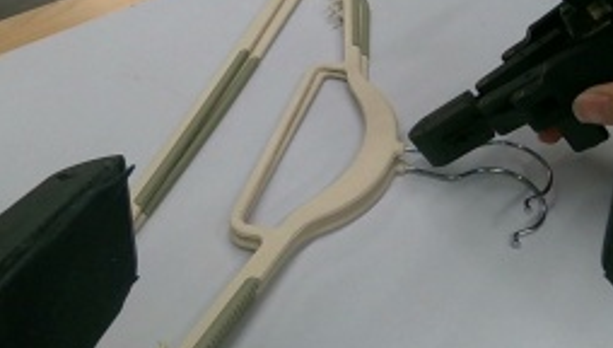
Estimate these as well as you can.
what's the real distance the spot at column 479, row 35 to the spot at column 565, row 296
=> about 22.3 centimetres
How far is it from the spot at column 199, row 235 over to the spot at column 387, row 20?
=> about 24.0 centimetres
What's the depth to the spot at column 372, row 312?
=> about 23.4 centimetres
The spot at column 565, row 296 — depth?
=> about 23.7 centimetres
